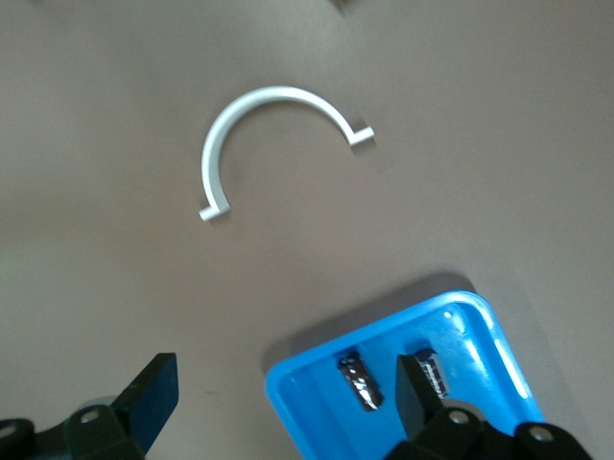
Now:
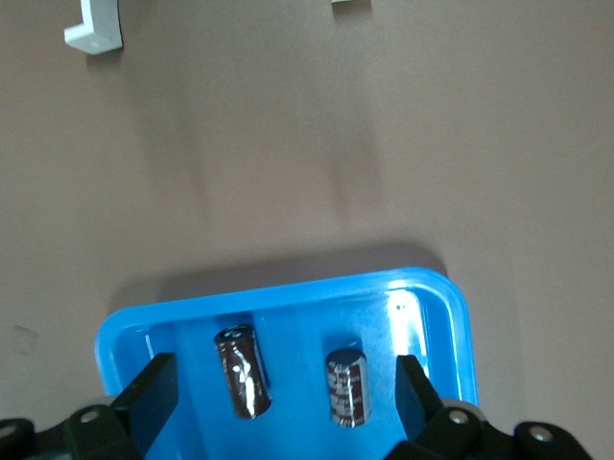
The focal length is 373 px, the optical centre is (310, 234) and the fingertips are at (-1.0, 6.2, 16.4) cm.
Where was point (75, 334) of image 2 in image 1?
[244, 388]
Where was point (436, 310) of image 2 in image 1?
[472, 313]
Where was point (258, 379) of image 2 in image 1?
[370, 385]
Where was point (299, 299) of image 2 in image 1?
[383, 329]
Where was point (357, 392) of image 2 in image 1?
[437, 376]
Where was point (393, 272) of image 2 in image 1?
[438, 297]
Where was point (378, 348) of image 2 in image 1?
[441, 343]
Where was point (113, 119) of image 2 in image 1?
[235, 250]
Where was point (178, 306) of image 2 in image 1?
[312, 354]
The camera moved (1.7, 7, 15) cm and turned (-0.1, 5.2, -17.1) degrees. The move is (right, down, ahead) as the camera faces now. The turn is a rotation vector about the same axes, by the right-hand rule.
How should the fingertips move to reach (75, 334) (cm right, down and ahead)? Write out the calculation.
Same point in image 1: (244, 388)
Lens distortion: small
With the camera's turn undone = (244, 388) rotated by (0.1, -5.2, 17.1) degrees = (165, 359)
Shift in x = 165 - 75 = 90 px
Pixels from centre = 165 - 310 = -145 px
Depth = (focal length * move right - pixels from centre * move ahead) / shift = (373 * 1.7 - (-145) * 15) / 90 = (634.1 - (-2175)) / 90 = 2809.1 / 90 = 31.2 cm
Right of the camera ≈ -19.9 cm
Down from the camera ≈ 8.5 cm
Offset = (right, down, depth) - fingertips = (-19.9, 8.5, 31.2) - (-1.0, 6.2, 16.4) = (-18.9, 2.3, 14.8) cm
Would closing now pinch that exact spot? no
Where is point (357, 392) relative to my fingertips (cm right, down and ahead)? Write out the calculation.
Same point in image 1: (437, 376)
Lens distortion: small
With the camera's turn undone = (437, 376) rotated by (0.1, -5.2, 17.1) degrees = (355, 398)
Shift in y = 398 - 392 = 6 px, too small to triangulate
Depth by eye ≈ 25.7 cm
Right of the camera = (x - centre x) * depth / focal length = (357 - 310) * 25.7 / 373 = 3.2 cm
Down from the camera = (y - centre y) * depth / focal length = (392 - 234) * 25.7 / 373 = 10.9 cm
Offset = (right, down, depth) - fingertips = (3.2, 10.9, 25.7) - (-1.0, 6.2, 16.4) = (4.2, 4.7, 9.3) cm
Would closing now pinch that exact spot? no
